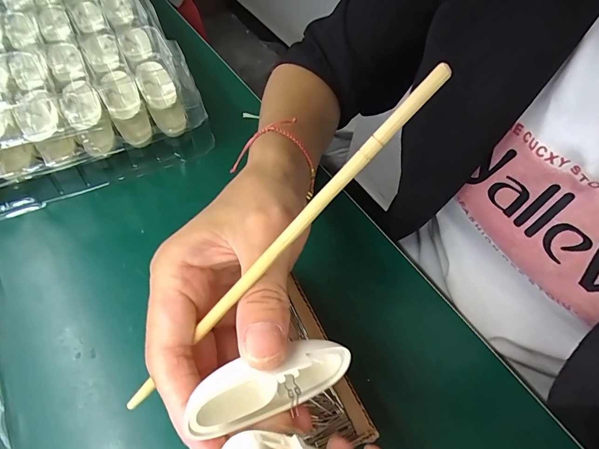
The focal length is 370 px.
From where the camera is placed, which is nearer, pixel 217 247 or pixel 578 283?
pixel 217 247

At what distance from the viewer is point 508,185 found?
239 mm

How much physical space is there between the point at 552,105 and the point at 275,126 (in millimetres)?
159

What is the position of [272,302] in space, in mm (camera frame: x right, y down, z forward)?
(-11, 31, 143)

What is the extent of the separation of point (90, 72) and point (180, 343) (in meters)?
0.282

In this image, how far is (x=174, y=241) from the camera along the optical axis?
16.7cm

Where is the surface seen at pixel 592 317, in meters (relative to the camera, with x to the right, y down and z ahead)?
(0.182, 0.058, 0.227)

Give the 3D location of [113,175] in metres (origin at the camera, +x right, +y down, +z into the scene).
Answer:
(-0.157, -0.042, 0.309)

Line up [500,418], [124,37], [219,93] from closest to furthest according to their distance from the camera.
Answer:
[500,418] < [124,37] < [219,93]

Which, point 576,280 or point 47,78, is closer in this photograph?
point 576,280

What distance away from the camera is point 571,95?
189mm

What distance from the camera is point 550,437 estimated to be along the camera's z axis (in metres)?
0.260

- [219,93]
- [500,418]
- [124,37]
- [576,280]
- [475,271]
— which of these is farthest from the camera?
[219,93]

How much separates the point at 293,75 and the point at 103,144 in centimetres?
17.3

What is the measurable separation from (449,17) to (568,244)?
15.1 centimetres

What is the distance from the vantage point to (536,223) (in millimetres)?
236

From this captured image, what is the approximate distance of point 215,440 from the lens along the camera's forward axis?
12.9 centimetres

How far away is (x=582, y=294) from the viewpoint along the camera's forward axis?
225 millimetres

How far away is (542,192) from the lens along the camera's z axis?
22.4 centimetres

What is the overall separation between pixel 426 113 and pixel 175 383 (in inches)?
7.90

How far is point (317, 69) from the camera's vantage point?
0.329m

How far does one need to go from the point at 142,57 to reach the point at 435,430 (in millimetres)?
411

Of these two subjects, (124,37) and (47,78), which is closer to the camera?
(47,78)
